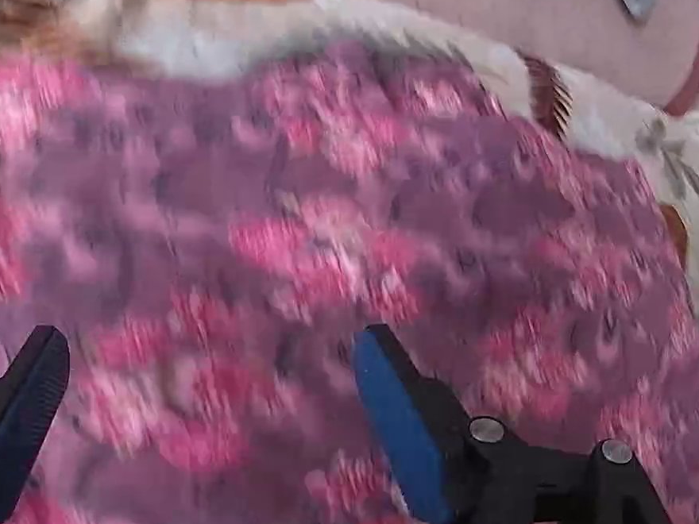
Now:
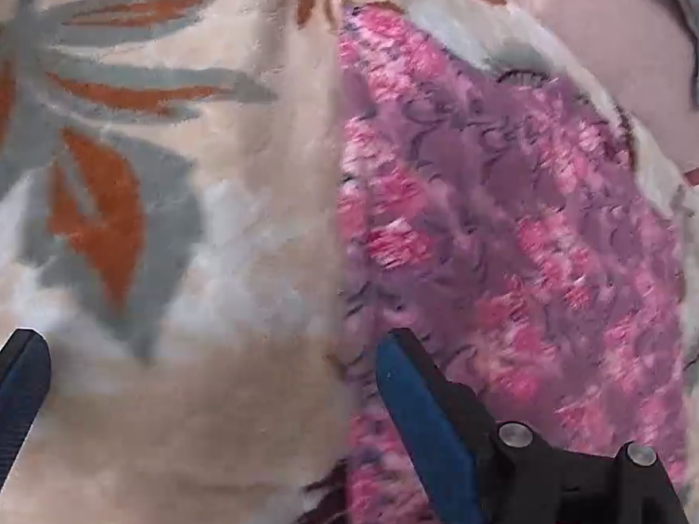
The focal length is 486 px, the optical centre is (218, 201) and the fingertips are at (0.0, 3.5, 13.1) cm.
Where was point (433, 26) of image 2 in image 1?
[156, 51]
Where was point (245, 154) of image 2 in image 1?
out of view
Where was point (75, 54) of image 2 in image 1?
out of view
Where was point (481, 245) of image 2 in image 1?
[121, 260]
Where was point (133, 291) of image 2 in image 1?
out of view
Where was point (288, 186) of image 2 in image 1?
out of view
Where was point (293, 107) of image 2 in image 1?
out of view
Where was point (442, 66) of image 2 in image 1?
[85, 91]
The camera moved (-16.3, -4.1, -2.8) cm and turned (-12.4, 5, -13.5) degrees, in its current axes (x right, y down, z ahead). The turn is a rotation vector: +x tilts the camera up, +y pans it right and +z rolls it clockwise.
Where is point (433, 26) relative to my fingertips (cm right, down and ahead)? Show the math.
Match in image 1: (156, 51)
Lens distortion: too large to triangulate
Depth by eye ≈ 26.4 cm
Right of the camera ≈ 13.2 cm
Down from the camera ≈ -10.8 cm
Offset = (right, down, depth) - fingertips = (13.2, -10.8, 26.4) - (0.0, 3.5, 13.1) = (13.2, -14.3, 13.3) cm
Between the fingers? no
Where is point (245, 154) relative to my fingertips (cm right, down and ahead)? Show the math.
Match in image 1: out of view, so can't triangulate
Depth by eye ≈ 16.6 cm
Right of the camera = (x - centre x) · depth / focal length = (245 - 218) · 16.6 / 486 = 0.9 cm
Down from the camera = (y - centre y) · depth / focal length = (154 - 201) · 16.6 / 486 = -1.6 cm
Offset = (right, down, depth) - fingertips = (0.9, -1.6, 16.6) - (0.0, 3.5, 13.1) = (0.9, -5.1, 3.5) cm
Between the fingers? no
